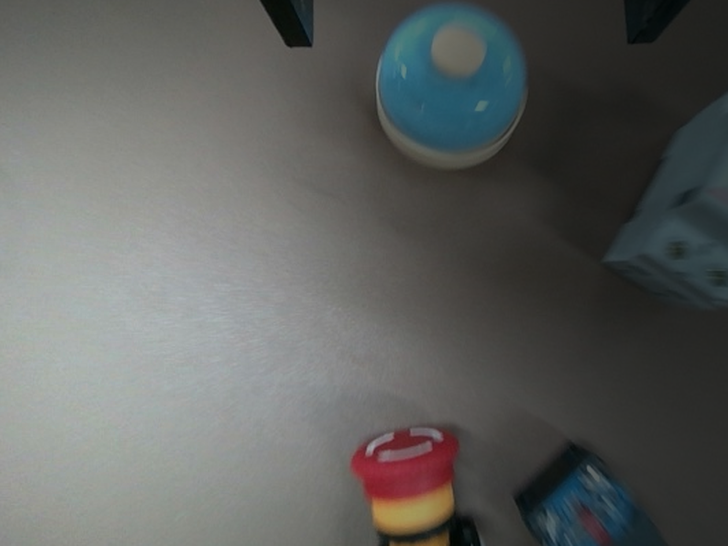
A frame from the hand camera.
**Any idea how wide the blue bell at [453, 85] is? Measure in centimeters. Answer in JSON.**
{"estimate_cm": 5.9}

